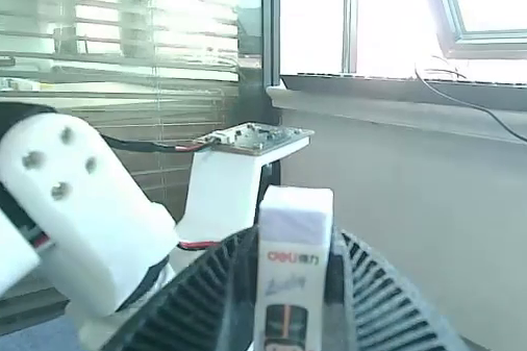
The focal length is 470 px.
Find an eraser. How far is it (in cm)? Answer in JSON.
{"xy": [294, 297], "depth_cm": 11.8}
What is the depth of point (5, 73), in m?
0.601
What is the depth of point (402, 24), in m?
0.910
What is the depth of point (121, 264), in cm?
17.3
